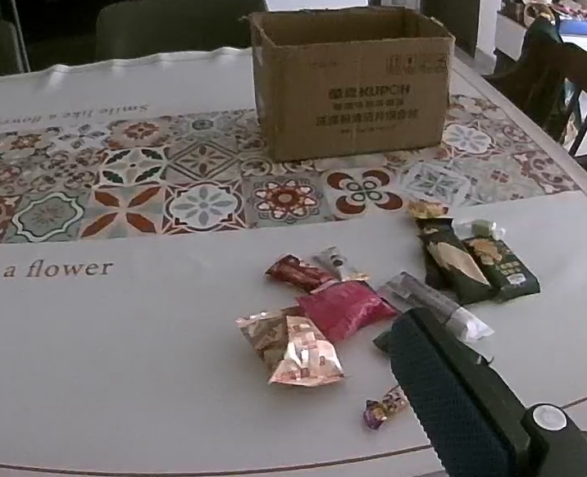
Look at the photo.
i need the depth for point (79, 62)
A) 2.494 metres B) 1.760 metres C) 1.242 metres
B
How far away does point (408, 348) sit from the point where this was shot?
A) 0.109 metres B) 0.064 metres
A
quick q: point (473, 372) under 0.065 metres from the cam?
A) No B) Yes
A
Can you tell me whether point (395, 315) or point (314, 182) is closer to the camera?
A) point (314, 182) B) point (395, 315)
B
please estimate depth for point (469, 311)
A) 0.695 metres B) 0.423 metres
B
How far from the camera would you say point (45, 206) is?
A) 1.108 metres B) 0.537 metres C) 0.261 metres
B
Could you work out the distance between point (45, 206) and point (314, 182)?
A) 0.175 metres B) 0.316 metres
B
